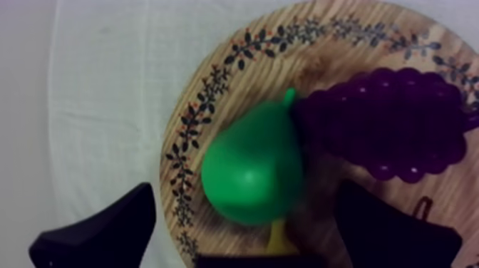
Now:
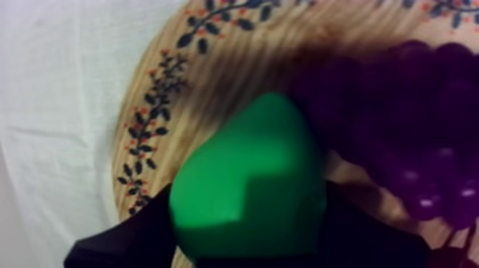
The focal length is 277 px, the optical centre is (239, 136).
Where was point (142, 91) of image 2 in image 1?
[196, 91]
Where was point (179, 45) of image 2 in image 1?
[225, 62]
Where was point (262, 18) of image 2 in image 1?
[281, 50]
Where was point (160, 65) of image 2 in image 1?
[211, 74]
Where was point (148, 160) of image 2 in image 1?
[193, 141]
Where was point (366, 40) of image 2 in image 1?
[345, 67]
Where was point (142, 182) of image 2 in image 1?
[186, 158]
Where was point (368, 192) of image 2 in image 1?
[346, 170]
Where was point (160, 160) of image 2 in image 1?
[202, 141]
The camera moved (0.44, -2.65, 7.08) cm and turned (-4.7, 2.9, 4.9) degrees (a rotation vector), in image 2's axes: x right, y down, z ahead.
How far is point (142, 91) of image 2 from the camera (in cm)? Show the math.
Match in image 1: (196, 91)
Lens distortion: too large to triangulate
Depth by eye ≈ 15.0 cm
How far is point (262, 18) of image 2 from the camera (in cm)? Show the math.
Match in image 1: (281, 50)
Lens distortion: too large to triangulate
Depth by eye ≈ 12.1 cm
